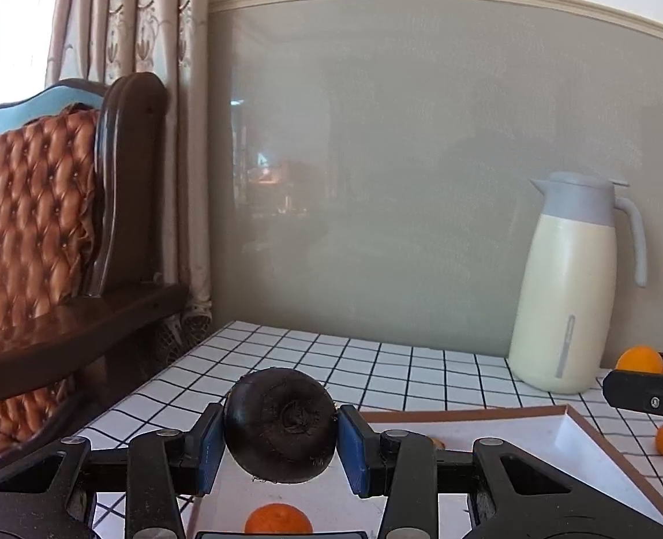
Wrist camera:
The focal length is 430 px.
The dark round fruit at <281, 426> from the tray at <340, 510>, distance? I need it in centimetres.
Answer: Best guess: 19.9cm.
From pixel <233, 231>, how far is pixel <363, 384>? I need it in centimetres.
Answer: The distance is about 34.9cm.
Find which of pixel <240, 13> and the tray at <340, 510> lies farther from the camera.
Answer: Probably pixel <240, 13>.
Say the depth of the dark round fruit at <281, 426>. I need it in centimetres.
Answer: Around 12.8cm.
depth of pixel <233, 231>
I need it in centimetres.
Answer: It's about 70.5cm away.
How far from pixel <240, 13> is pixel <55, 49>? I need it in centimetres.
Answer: About 36.3cm apart.
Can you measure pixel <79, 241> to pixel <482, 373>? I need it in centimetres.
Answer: roughly 57.9cm
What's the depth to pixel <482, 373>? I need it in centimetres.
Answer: Roughly 54.1cm from the viewpoint.
